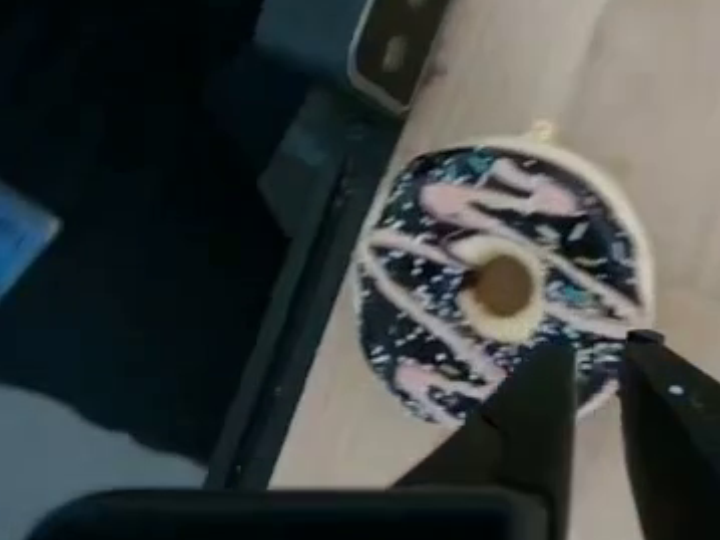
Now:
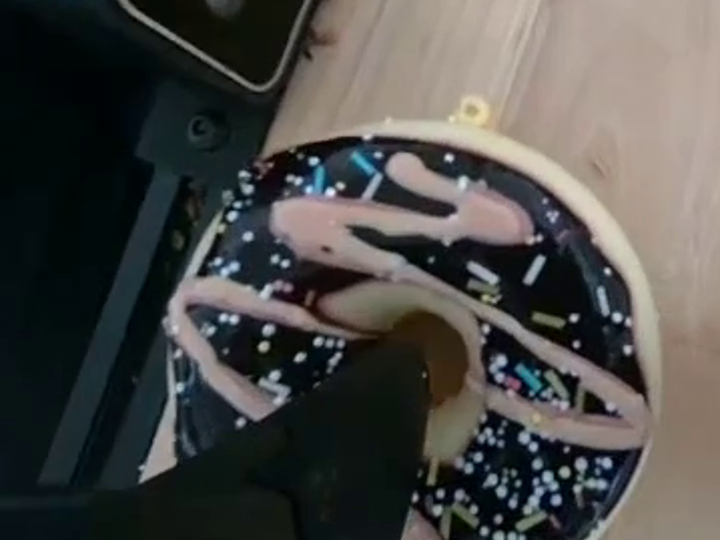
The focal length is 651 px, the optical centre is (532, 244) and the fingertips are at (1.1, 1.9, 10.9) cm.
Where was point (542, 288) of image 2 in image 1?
[583, 242]
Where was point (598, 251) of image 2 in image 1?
[616, 222]
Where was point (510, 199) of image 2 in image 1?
[566, 189]
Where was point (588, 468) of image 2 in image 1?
[607, 349]
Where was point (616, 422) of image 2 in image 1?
[623, 322]
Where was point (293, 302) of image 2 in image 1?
[434, 245]
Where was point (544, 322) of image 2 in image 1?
[582, 262]
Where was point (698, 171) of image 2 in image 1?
[685, 172]
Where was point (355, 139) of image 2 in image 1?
[472, 148]
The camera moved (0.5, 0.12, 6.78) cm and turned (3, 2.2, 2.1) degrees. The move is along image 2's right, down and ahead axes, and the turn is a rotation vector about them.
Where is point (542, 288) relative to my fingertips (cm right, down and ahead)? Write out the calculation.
Same point in image 1: (583, 242)
Lens distortion: small
With the camera's turn undone = (583, 242) rotated by (-3, -2.2, -2.1) degrees = (558, 275)
Disparity in x = 558 − 542 = 16 px
Pixels from centre = 558 − 532 = 26 px
Depth = (focal length × move right − pixels from centre × move ahead) ÷ disparity = (651 × 0.5 − 26 × 6.78) ÷ 16 = (325.5 − 176.28) ÷ 16 = 149.22 ÷ 16 = 9.3 cm
Right of the camera = (x − centre x) × depth ÷ focal length = (542 − 532) × 9.3 ÷ 651 = 0.1 cm
Down from the camera = (y − centre y) × depth ÷ focal length = (288 − 244) × 9.3 ÷ 651 = 0.6 cm
Offset = (right, down, depth) − fingertips = (0.1, 0.6, 9.3) − (1.1, 1.9, 10.9) = (-1.0, -1.3, -1.6) cm
Is that point where the fingertips would close? maybe
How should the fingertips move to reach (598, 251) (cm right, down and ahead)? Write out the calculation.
Same point in image 1: (616, 222)
Lens distortion: small
With the camera's turn undone = (616, 222) rotated by (-3, -2.2, -2.1) degrees = (590, 254)
Disparity in x = 590 − 598 = -8 px, too small to triangulate
Depth ≈ 10.0 cm
Right of the camera = (x − centre x) × depth ÷ focal length = (598 − 532) × 10.0 ÷ 651 = 1.0 cm
Down from the camera = (y − centre y) × depth ÷ focal length = (251 − 244) × 10.0 ÷ 651 = 0.1 cm
Offset = (right, down, depth) − fingertips = (1.0, 0.1, 10.0) − (1.1, 1.9, 10.9) = (-0.1, -1.8, -0.9) cm
Is that point where the fingertips would close? no
